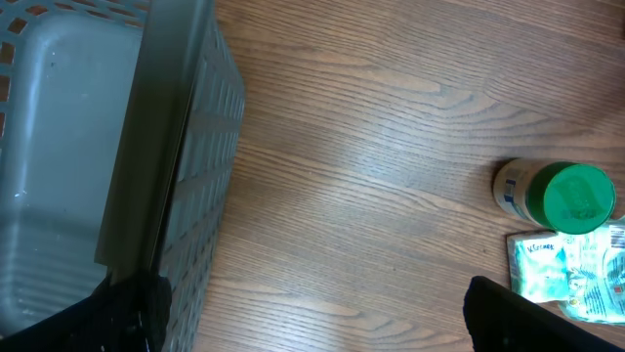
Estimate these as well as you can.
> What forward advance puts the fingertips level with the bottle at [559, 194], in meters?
0.179 m.
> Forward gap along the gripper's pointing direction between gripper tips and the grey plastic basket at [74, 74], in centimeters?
29.0 cm.
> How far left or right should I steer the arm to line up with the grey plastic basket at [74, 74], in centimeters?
Left by 26.5 cm.
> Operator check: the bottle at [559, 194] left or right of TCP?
Right.
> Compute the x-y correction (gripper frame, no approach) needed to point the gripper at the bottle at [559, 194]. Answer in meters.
Right by 0.223 m, then down by 0.067 m.
